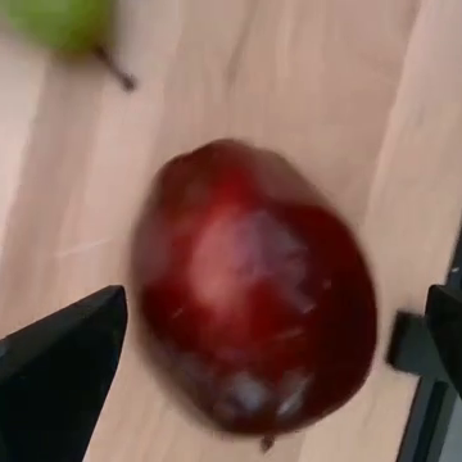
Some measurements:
Q: In the camera image, if the gripper moves a little to the left, is it moving toward or away from the pear?
A: toward
Q: Someone faces the lens and wants the dark red apple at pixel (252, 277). Starting from the pear, which way should they reach, their left or right?
A: left
